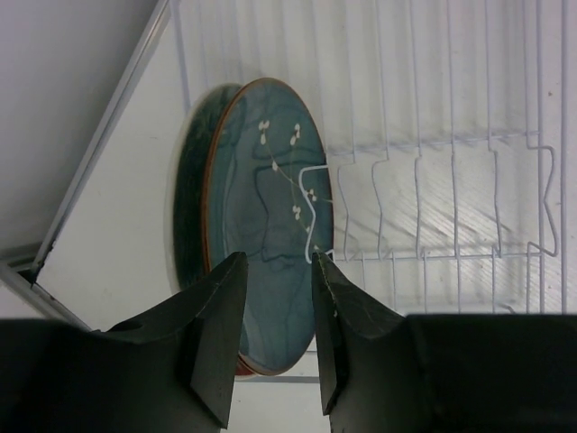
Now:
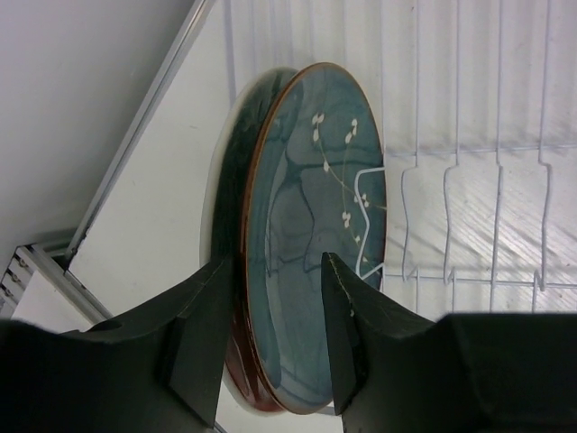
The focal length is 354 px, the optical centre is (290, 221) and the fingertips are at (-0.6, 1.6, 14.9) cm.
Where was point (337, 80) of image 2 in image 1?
[278, 93]
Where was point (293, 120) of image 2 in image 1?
[237, 126]
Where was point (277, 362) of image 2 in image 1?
[245, 336]
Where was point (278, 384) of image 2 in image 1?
[247, 354]
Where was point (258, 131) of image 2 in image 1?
[210, 137]
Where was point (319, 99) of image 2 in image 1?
[263, 108]
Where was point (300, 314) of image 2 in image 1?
[261, 296]
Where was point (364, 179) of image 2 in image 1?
[309, 176]
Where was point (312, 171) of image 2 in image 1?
[262, 171]
